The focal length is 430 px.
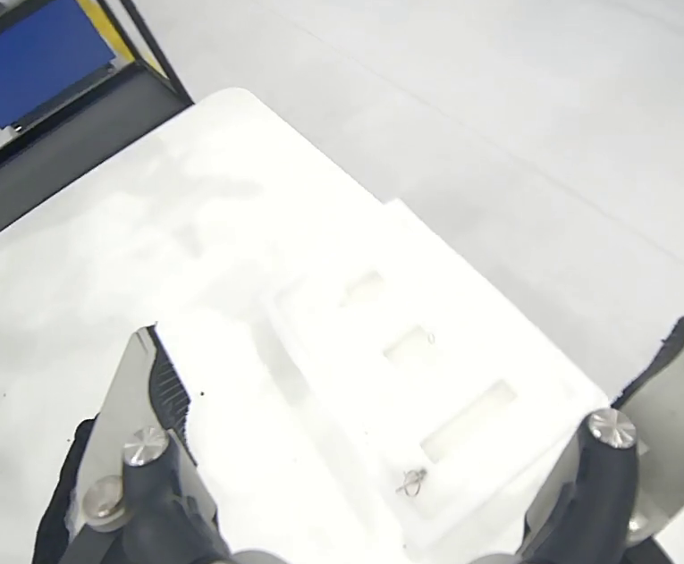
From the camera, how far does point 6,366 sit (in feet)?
1.841

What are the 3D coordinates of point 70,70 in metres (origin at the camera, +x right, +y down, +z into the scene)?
(-1.237, -0.956, 2.067)

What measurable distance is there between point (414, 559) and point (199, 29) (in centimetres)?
245.0

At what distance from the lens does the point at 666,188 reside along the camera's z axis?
112.1 centimetres

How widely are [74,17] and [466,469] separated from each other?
2.449 meters

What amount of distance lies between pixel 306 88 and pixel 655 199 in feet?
4.293

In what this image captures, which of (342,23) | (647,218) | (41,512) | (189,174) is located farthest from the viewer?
(342,23)

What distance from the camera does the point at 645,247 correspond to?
3.441ft

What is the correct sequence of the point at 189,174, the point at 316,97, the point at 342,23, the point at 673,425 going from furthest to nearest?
the point at 342,23 > the point at 316,97 > the point at 189,174 > the point at 673,425

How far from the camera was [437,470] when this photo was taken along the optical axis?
346mm

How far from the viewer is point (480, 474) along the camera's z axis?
0.333 metres

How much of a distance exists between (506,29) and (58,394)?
73.95 inches

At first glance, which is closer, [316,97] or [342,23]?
[316,97]

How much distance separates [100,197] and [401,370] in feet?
1.798

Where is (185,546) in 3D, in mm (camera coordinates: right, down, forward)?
(-26, 43, 69)

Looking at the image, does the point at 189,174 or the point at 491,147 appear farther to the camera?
the point at 491,147

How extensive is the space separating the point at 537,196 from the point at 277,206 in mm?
919

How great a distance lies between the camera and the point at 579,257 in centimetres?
108.3

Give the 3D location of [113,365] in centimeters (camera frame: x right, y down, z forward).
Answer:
(-27.0, 9.9, 52.3)

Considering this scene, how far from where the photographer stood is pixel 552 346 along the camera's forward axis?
36.9 cm

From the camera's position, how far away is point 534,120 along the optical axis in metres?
1.372

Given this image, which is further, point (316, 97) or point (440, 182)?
point (316, 97)

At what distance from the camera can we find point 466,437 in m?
0.355
